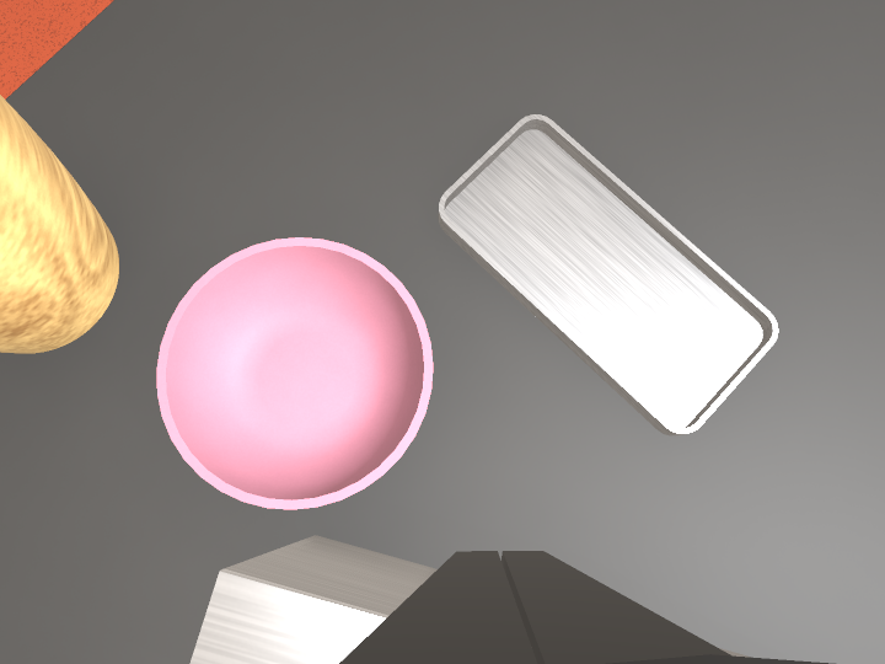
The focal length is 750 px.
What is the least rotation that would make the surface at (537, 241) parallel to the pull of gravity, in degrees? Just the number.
90
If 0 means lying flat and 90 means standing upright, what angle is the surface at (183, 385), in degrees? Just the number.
63
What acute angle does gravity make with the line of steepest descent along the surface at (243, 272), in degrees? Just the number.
23
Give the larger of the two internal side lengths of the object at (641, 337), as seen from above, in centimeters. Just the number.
12.0
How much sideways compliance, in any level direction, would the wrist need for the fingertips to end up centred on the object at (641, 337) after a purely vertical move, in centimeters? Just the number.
10.8
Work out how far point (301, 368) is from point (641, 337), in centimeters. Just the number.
12.4
